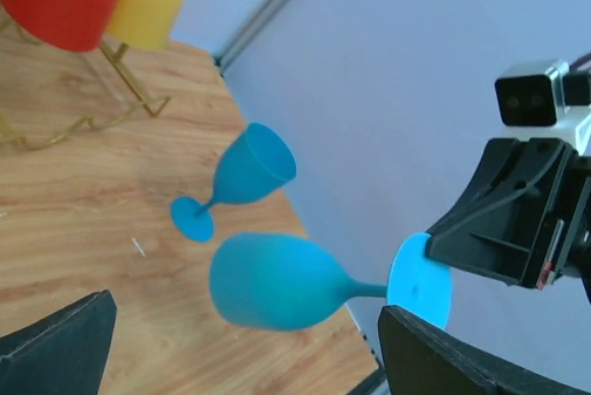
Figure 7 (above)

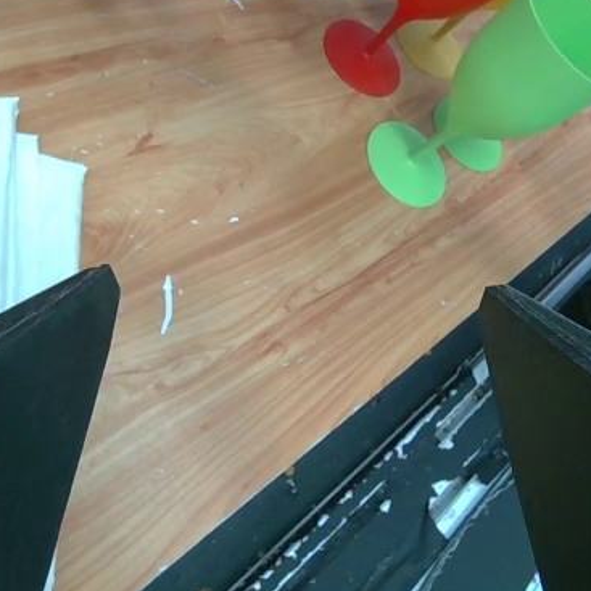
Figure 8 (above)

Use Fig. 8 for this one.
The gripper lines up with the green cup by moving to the right.
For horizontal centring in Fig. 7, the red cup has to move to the right.
